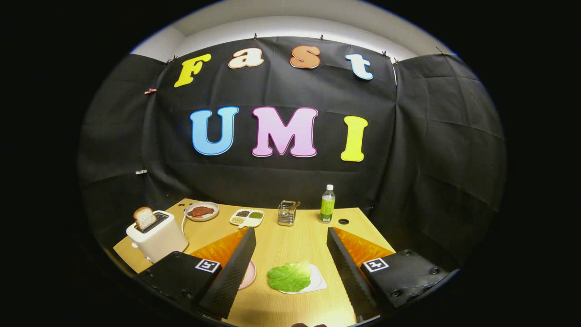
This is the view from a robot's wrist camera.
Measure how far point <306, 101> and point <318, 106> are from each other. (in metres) 0.079 metres
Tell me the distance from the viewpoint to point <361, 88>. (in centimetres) 78.1 centimetres
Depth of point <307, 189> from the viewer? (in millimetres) 898 millimetres
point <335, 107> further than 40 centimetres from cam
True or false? true
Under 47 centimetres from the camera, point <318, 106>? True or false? false
